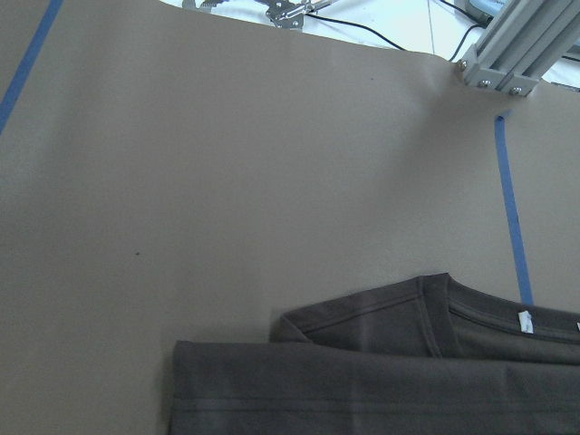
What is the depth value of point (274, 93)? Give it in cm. 35.5 centimeters
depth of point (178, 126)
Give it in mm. 324 millimeters
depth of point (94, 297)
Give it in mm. 260 millimeters
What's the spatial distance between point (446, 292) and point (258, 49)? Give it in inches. 10.1 inches
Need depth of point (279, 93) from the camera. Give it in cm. 35.6 centimeters
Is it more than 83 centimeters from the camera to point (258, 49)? Nope
